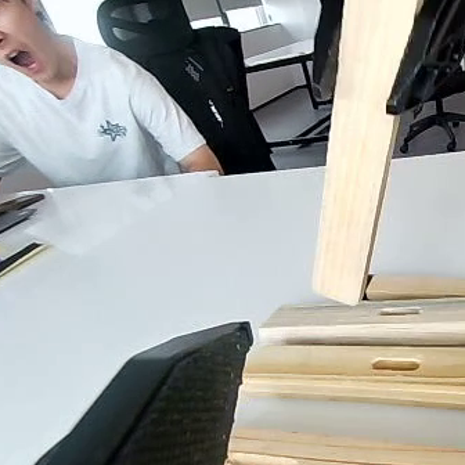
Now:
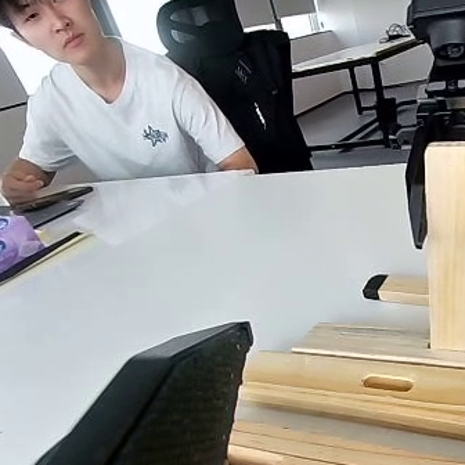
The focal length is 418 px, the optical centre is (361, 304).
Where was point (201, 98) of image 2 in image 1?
[160, 94]
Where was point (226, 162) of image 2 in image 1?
[188, 160]
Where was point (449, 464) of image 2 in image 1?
[460, 454]
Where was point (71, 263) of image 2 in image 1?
[32, 276]
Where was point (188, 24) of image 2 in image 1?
[131, 21]
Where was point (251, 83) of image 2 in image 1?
[203, 80]
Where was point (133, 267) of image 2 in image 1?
[103, 278]
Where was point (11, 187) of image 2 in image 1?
out of view
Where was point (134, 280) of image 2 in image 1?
[106, 291]
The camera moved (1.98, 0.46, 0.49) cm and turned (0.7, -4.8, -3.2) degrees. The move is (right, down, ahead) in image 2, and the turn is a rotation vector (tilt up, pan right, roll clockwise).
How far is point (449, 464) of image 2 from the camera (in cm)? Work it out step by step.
Same point in image 1: (460, 454)
Lens distortion: small
Corrected for the turn = (460, 454) rotated by (-0.7, 4.8, 3.2) degrees = (489, 470)
Parallax in x = 489 − 449 = 40 px
Pixels from centre = 489 − 361 = 128 px
Depth = (focal length × move right − pixels from centre × move ahead) / parallax = (418 × 1.98 − 128 × 0.49) / 40 = (827.64 − 62.72) / 40 = 764.92 / 40 = 19.1 cm
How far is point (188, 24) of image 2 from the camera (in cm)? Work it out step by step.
Same point in image 1: (131, 21)
Lens distortion: small
Corrected for the turn = (131, 21) rotated by (-0.7, 4.8, 3.2) degrees = (191, 28)
Parallax in y = 28 − 24 = 4 px, too small to triangulate
Depth ≈ 122.9 cm
